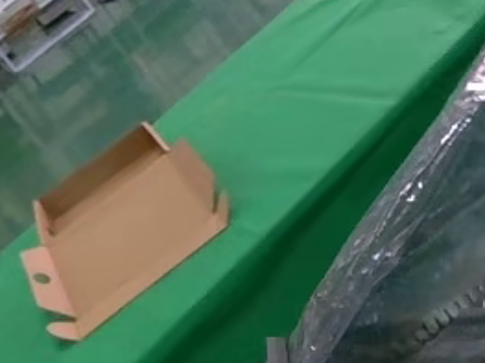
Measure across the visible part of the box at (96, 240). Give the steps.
Physical span ≈ 29.1 cm
Opposite edges: (33, 290), (199, 161)
Span in the image = √((199 - 33)² + (290 - 161)²) = 210 px
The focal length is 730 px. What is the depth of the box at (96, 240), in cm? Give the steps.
Distance = focal length × physical span / span in the image = 730 × 29.1 / 210 = 101.2 cm
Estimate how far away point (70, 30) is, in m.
6.79
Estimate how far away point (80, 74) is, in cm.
548.3
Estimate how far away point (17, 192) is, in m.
4.10
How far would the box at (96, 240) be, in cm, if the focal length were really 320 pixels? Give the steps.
Distance = focal length × physical span / span in the image = 320 × 29.1 / 210 = 44.3 cm
